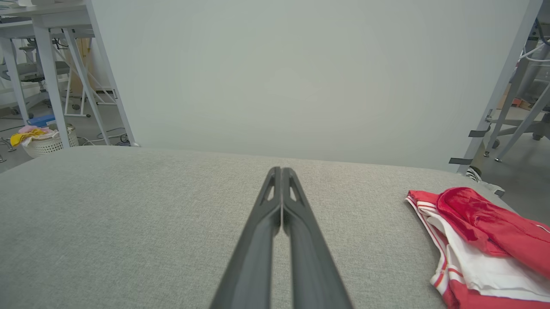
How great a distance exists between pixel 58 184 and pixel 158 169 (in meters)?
0.182

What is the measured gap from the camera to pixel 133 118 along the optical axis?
2.645 ft

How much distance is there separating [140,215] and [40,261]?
12.2 centimetres

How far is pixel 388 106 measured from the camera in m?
0.604

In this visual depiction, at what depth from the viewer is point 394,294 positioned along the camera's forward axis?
0.214 metres

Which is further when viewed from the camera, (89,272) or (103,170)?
(103,170)

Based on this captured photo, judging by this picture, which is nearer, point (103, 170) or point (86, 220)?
point (86, 220)

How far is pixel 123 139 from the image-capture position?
1.530m

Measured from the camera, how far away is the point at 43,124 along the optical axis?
137.2cm

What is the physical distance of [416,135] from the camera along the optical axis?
2.056 feet

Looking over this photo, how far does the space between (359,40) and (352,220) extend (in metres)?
0.471

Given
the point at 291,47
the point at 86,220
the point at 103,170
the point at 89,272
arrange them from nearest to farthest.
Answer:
1. the point at 89,272
2. the point at 86,220
3. the point at 103,170
4. the point at 291,47

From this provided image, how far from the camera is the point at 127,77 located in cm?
72.8

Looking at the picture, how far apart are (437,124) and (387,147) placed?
5.82 inches

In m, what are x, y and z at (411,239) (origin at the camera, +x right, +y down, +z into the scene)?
(0.183, 0.114, 0.275)

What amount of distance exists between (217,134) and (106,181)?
0.405 meters

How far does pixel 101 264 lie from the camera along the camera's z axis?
24.5 centimetres

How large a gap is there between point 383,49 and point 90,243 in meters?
0.709

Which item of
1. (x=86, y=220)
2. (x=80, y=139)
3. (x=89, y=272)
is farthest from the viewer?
(x=80, y=139)

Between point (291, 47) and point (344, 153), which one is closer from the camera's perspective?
point (291, 47)

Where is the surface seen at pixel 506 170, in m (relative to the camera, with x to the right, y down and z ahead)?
(1.368, 0.098, 1.174)

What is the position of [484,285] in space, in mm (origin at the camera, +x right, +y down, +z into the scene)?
(215, 135, 202)

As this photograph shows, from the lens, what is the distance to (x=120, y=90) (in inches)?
29.88
